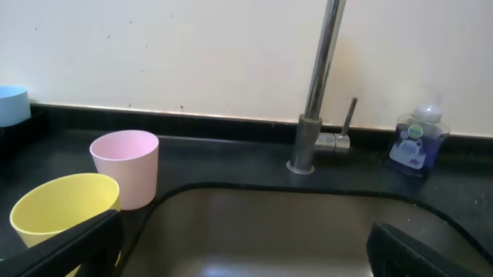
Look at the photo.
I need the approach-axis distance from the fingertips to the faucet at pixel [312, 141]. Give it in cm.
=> Around 28.2 centimeters to go.
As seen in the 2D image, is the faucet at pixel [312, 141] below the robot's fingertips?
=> No.
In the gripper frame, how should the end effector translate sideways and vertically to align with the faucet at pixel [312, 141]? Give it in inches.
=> To center the faucet at pixel [312, 141] on the tool axis, the gripper moves 3.9 inches right and 4.4 inches down.
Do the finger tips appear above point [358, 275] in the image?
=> Yes.
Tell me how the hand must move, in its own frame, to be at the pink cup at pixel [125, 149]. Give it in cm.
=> The gripper should go 16.5 centimeters left, 9.4 centimeters down and 21.9 centimeters forward.
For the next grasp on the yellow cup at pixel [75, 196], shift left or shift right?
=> The yellow cup at pixel [75, 196]? left.
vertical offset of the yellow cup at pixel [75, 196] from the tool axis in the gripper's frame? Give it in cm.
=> Go 9.3 centimeters down.
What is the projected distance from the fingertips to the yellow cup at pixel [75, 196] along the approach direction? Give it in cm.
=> Something like 12.3 centimeters.
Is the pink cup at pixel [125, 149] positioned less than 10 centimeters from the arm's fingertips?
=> no
